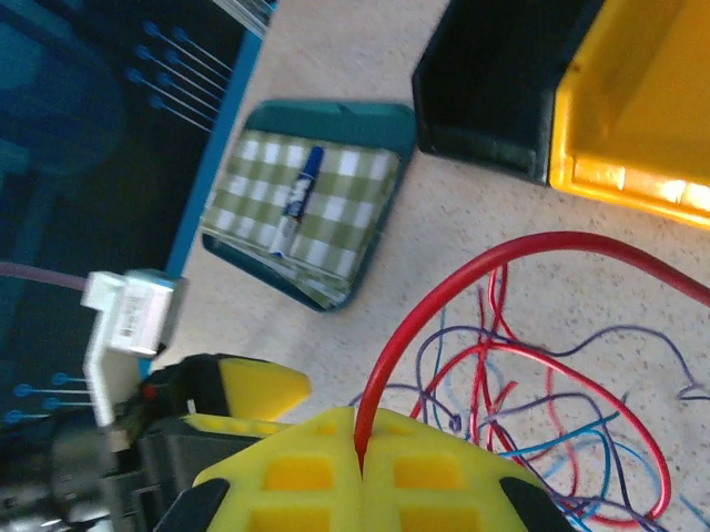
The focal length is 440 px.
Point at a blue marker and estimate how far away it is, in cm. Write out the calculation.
Location: (300, 194)
Opposite edges: (277, 256), (317, 146)
Apparent span = √((317 - 277)² + (256 - 146)²) = 117 px
Real span ≈ 13.0 cm
Distance = focal length · real span / apparent span = 440 · 13.0 / 117 = 48.9 cm
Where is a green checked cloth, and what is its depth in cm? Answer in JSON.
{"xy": [353, 187], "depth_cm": 44.4}
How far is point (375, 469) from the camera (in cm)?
6.6
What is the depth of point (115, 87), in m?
0.60
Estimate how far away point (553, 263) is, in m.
0.31
